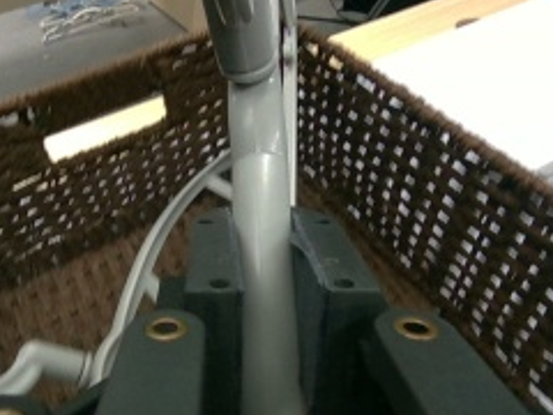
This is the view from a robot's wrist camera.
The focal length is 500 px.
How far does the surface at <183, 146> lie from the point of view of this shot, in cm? Looks like 34.1 cm.
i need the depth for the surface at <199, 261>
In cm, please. The camera is 8.5 cm from the surface at <199, 261>.
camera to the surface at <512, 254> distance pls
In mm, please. That's 246 mm.
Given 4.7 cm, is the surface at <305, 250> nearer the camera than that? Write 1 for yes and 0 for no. 0
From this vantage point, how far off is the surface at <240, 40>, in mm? Somewhere near 103 mm.
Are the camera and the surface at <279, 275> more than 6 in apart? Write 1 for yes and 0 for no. 0
